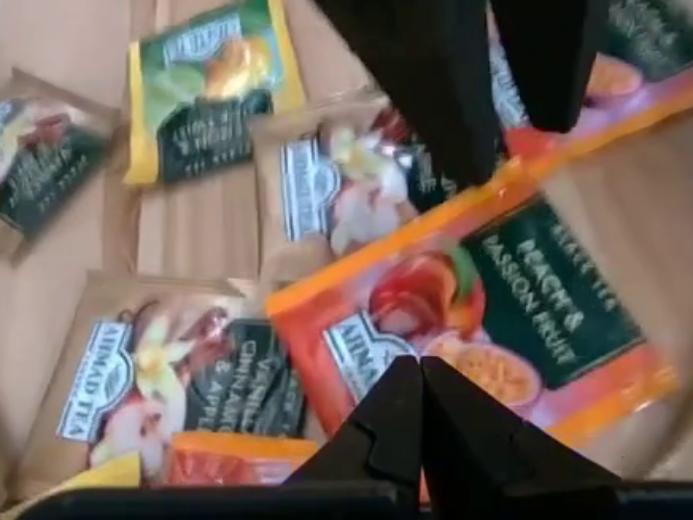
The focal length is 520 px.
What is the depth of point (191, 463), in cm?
11.9
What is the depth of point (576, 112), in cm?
12.2
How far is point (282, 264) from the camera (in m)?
0.145
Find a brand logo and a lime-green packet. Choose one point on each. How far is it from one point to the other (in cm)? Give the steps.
Brand logo: pixel (104, 379), depth ≈ 14.1 cm
Lime-green packet: pixel (213, 69), depth ≈ 18.7 cm
Difference across the image ≈ 10.6 cm
Depth difference = 18.7 − 14.1 = 4.6 cm
Total distance = √(difference across the image² + depth difference²) = √(10.6² + 4.6²) = 11.6 cm
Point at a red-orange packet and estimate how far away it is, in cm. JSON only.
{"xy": [479, 291], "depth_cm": 12.5}
